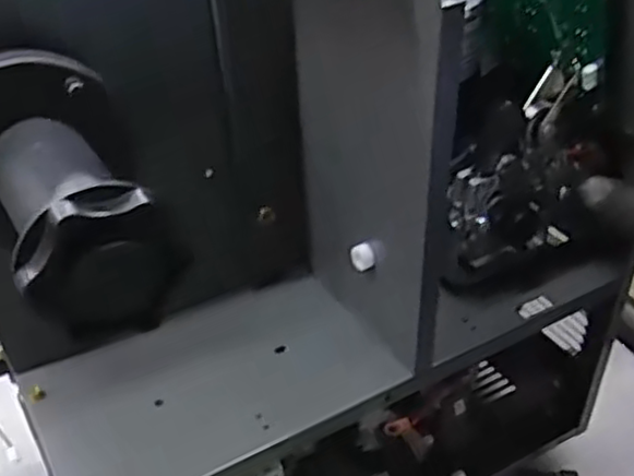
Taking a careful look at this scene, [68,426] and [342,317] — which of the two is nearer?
[68,426]

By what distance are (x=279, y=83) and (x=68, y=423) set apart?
0.248 metres

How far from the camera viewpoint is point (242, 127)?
494mm

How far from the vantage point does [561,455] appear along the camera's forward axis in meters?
0.643

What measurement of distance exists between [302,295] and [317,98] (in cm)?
14.1

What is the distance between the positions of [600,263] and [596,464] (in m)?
0.197

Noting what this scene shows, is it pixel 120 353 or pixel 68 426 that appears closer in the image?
pixel 68 426

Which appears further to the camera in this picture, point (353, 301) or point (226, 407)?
point (353, 301)

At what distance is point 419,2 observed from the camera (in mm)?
351

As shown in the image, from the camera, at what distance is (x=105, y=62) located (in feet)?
1.572

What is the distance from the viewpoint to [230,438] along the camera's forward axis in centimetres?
44.3

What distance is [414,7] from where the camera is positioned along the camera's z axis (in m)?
0.354

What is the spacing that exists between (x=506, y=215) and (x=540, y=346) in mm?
200

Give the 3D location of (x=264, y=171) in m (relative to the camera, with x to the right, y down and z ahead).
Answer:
(-0.035, -0.044, 0.514)

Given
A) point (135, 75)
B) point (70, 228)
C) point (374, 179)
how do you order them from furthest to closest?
point (135, 75) → point (374, 179) → point (70, 228)

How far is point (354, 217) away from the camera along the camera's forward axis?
0.472m

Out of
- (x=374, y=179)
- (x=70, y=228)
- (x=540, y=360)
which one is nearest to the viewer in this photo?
(x=70, y=228)

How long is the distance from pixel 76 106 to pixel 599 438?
0.509 metres

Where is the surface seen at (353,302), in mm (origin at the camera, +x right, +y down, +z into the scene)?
(25, 44, 506)

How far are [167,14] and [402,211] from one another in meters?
0.184

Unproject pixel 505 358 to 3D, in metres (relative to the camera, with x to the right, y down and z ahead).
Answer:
(0.179, 0.114, 0.701)

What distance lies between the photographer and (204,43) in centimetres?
46.5

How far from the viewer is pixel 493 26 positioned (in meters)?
0.544
